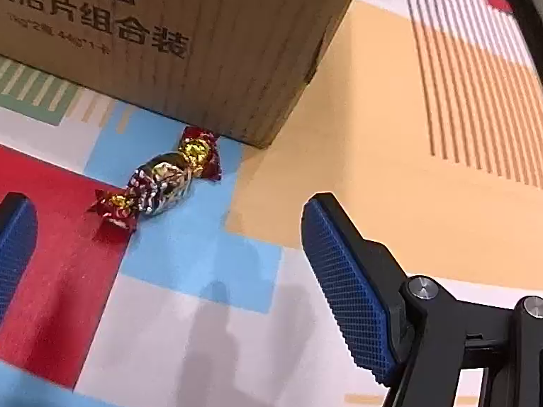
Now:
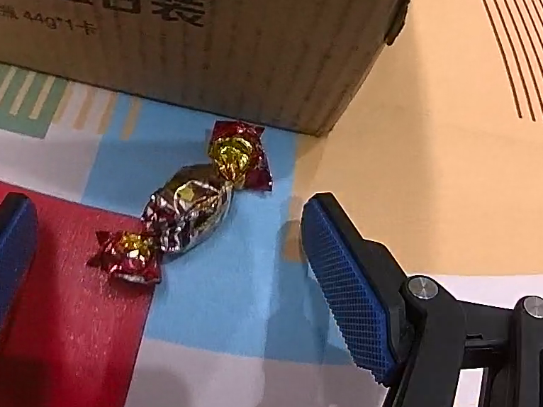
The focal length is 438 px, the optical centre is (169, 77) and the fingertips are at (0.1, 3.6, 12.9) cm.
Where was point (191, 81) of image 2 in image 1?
[171, 96]
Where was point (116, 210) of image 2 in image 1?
[107, 182]
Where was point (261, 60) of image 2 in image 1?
[221, 86]
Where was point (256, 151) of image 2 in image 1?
[211, 150]
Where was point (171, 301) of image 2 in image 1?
[141, 249]
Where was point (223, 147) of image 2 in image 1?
[188, 145]
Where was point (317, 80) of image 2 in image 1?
[258, 104]
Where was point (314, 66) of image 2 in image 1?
[256, 94]
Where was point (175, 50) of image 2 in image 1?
[163, 72]
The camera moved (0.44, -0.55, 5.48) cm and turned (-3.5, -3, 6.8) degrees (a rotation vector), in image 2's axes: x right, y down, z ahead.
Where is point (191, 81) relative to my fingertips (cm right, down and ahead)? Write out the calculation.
Same point in image 1: (171, 96)
Lens distortion: too large to triangulate
Depth by eye: about 13.5 cm
Right of the camera = (x - centre x) * depth / focal length = (191 - 169) * 13.5 / 438 = 0.7 cm
Down from the camera = (y - centre y) * depth / focal length = (81 - 77) * 13.5 / 438 = 0.1 cm
From the fingertips = (right, down, depth) - fingertips = (0.7, 0.1, 13.5) - (0.1, 3.6, 12.9) = (0.6, -3.5, 0.6) cm
Is that point where the fingertips would close? no
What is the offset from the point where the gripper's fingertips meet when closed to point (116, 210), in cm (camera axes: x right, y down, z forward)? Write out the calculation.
Same point in image 1: (107, 182)
Lens distortion: small
With the camera's turn undone = (107, 182) rotated by (3.5, 3, -6.8) degrees = (142, 159)
Disparity in y = 159 - 210 = -51 px
Pixels from centre = 159 - 77 = 82 px
Depth = (focal length * move down - pixels from centre * move ahead) / disparity = (438 * (-0.55) - 82 * 5.48) / (-51) = (-240.9 - 449.36) / (-51) = -690.26 / (-51) = 13.5 cm
Right of the camera: about -1.7 cm
Down from the camera: about 4.3 cm
From the fingertips = (right, down, depth) - fingertips = (-1.7, 4.3, 13.5) - (0.1, 3.6, 12.9) = (-1.8, 0.7, 0.6) cm
Is that point where the fingertips would close? yes
